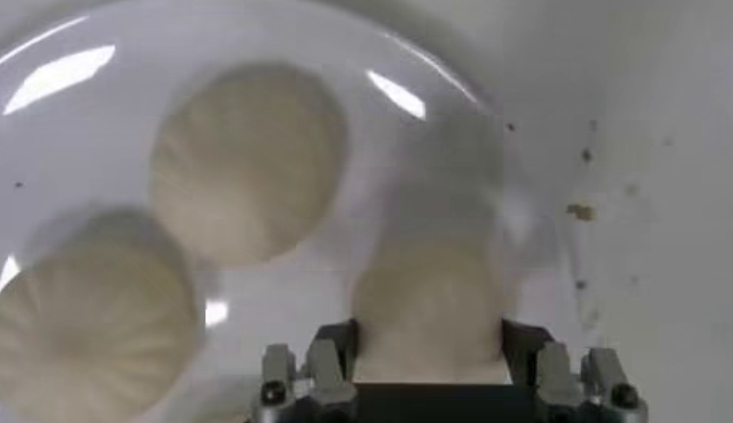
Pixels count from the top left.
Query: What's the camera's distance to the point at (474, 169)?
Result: 11.5 in
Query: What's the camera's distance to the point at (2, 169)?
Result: 10.5 in
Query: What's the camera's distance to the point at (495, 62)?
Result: 11.7 in
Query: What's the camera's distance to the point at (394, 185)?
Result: 11.4 in
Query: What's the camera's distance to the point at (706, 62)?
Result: 12.2 in
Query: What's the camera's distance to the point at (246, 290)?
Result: 11.2 in
